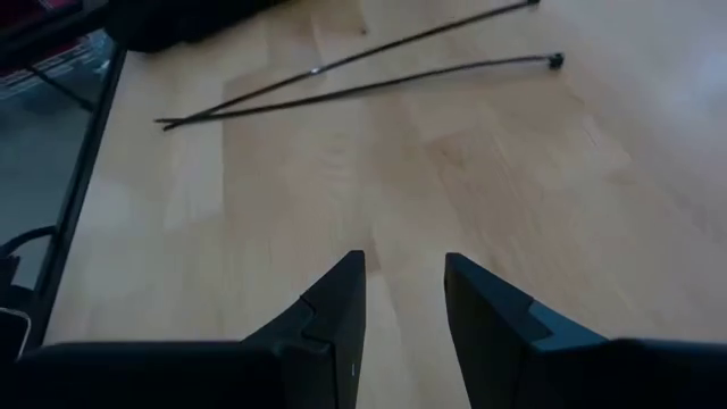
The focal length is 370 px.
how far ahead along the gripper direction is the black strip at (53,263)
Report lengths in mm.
134 mm
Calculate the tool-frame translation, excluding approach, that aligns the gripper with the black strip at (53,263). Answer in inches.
9.2 in to the left, then 2.9 in down
